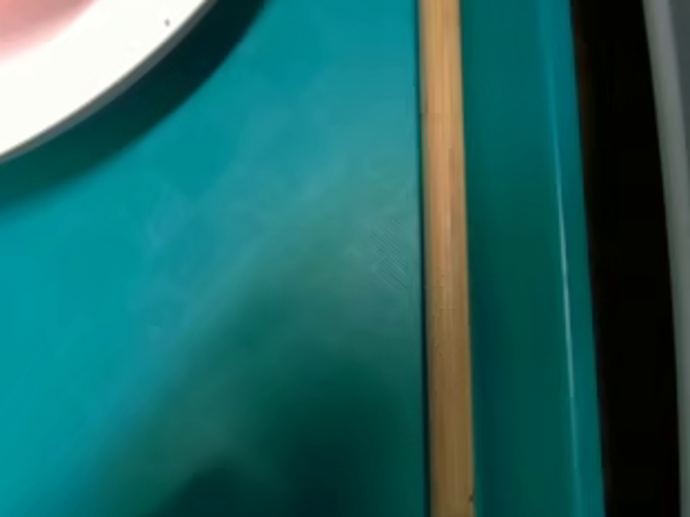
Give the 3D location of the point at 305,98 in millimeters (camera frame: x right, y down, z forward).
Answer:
(-8, -30, 136)

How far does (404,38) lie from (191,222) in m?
0.053

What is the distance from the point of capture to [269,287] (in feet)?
0.426

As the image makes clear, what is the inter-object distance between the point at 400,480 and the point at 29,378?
2.70 inches

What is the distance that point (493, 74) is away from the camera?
13.0 cm

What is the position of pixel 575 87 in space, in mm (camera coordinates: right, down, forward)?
(39, -29, 123)

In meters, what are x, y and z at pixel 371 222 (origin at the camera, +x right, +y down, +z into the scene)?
(0.005, -0.006, 0.132)

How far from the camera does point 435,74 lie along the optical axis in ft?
0.432

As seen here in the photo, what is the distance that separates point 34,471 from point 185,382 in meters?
0.031

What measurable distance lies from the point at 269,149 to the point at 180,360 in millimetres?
42

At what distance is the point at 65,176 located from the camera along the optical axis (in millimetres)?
133

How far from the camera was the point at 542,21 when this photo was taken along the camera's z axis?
125 millimetres

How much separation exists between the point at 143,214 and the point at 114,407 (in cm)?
3.5

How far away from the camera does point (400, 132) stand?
0.134 metres

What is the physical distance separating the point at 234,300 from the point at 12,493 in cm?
5.2

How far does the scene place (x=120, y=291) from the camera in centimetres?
12.9

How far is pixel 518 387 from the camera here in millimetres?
120

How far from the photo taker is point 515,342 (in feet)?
0.399
